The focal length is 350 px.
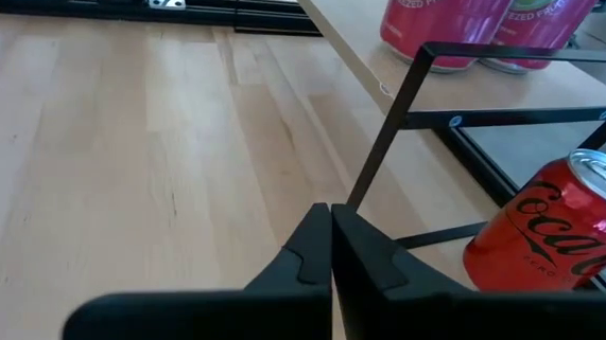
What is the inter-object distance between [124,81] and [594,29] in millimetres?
5000

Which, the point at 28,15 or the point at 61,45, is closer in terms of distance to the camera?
the point at 61,45

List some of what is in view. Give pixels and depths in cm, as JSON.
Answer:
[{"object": "light wooden shelf", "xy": [381, 47], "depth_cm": 22.1}]

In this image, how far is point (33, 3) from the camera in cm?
42.5

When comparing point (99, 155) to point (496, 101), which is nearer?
point (496, 101)

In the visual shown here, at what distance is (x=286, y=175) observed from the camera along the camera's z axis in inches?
12.88

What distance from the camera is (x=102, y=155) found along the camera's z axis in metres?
0.30

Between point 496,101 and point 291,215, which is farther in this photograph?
point 291,215

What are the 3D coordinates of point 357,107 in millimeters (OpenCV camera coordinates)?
(68, -79, 437)

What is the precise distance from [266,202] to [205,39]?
0.982 feet

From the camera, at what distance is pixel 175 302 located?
3.6 cm

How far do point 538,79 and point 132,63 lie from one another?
40.5 cm

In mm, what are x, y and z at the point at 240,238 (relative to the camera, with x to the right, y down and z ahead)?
(-49, 53, 268)

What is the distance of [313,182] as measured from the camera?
328 mm

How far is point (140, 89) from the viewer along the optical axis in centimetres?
37.3

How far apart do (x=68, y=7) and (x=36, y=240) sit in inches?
14.08

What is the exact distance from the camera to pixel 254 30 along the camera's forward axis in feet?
1.73

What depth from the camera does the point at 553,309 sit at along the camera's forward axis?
36 mm
